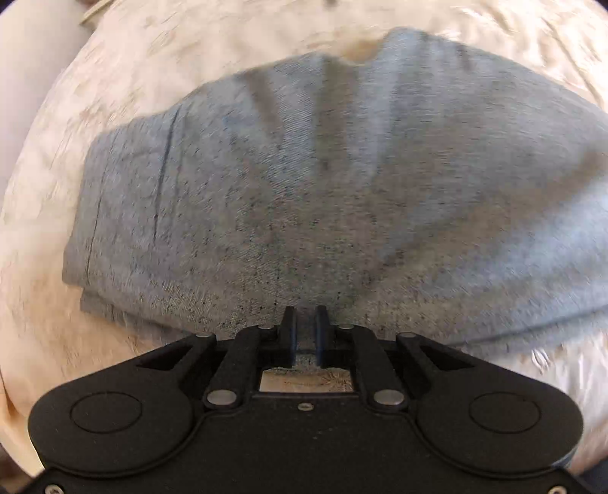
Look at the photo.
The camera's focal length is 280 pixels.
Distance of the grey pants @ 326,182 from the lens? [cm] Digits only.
16.5
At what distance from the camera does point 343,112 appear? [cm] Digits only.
16.7
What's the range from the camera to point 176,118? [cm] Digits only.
19.5
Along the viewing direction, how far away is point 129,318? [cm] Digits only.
18.5
